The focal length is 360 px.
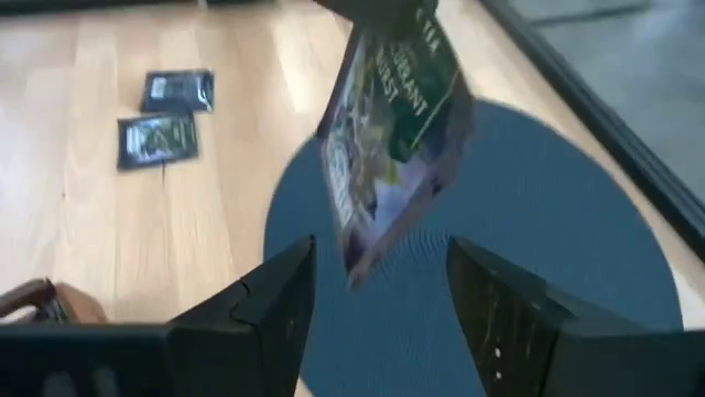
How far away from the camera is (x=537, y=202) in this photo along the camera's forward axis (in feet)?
1.205

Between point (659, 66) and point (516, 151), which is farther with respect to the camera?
point (659, 66)

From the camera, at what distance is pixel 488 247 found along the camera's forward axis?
33.6 centimetres

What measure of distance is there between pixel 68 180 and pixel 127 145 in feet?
0.199

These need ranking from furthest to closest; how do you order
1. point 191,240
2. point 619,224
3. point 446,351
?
point 619,224
point 191,240
point 446,351

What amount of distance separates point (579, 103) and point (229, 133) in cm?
41.8

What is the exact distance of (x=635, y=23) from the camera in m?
2.099

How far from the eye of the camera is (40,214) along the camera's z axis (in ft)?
1.047

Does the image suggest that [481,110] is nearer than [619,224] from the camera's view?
No

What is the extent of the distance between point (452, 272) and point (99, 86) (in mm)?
465

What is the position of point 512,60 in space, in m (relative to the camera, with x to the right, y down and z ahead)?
(0.222, -0.192, 0.493)

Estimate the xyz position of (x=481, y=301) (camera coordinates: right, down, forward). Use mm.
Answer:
(31, 24, 84)

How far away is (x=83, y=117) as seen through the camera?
0.381 m

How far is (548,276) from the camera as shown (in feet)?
1.064

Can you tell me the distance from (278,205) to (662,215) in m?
0.394

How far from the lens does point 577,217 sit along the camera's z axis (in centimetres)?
36.0

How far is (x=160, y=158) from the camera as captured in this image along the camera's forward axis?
0.358m
